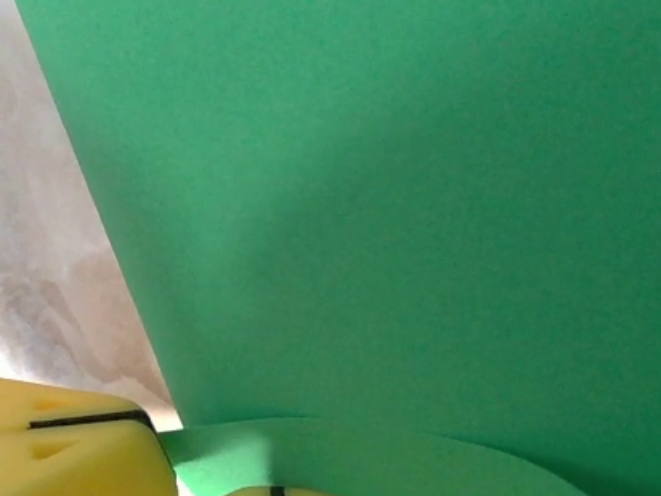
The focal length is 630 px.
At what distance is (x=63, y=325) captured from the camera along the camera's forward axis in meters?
0.122

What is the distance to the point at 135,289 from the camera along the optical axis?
99 mm

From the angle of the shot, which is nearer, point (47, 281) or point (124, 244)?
point (124, 244)

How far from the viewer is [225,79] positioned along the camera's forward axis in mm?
71

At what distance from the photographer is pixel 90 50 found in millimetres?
85

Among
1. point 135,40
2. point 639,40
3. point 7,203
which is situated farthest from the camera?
point 7,203

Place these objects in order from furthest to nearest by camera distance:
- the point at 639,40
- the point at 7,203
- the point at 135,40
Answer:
the point at 7,203 > the point at 135,40 > the point at 639,40

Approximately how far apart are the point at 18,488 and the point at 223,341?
1.27 inches

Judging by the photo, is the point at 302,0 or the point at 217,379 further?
the point at 217,379

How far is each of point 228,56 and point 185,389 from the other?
54mm

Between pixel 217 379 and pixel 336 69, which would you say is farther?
pixel 217 379

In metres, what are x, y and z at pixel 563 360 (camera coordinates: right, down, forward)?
(0.020, 0.010, 0.056)

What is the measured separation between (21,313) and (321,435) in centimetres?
8.7

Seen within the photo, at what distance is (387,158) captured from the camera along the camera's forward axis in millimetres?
61

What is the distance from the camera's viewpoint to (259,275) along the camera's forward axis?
78 mm

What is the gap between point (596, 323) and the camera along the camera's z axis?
2.11 inches

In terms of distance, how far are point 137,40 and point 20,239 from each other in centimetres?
6.2

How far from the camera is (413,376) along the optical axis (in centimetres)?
6.8

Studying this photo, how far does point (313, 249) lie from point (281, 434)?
29 millimetres

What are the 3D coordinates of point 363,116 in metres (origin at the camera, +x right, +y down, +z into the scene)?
(0.003, -0.012, 0.061)

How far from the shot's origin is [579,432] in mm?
57

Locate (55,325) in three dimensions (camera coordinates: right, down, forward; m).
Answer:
(-0.056, 0.016, 0.125)

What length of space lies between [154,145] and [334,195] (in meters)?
0.030
